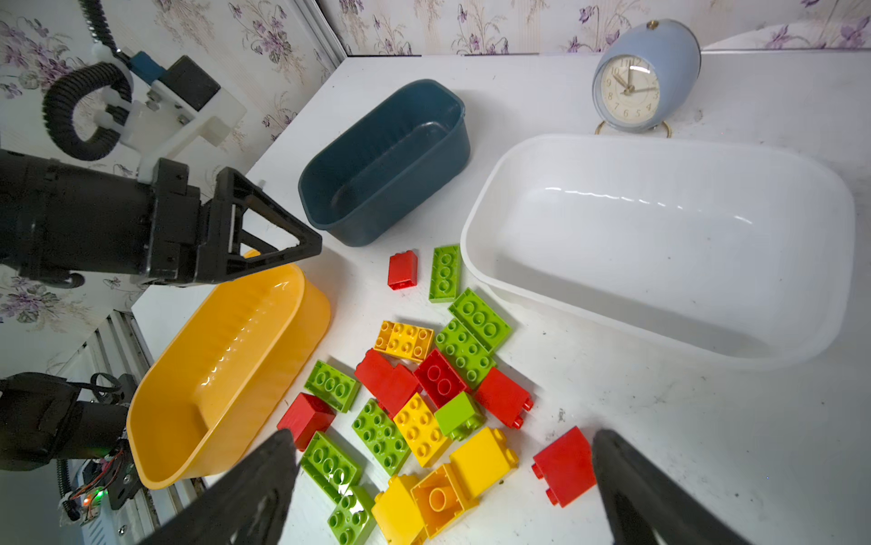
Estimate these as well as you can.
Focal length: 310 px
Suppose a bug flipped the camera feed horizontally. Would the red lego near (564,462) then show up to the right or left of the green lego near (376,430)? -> Left.
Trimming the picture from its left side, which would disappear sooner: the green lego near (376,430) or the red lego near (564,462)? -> The green lego.
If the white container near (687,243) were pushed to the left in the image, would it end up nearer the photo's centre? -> Yes.
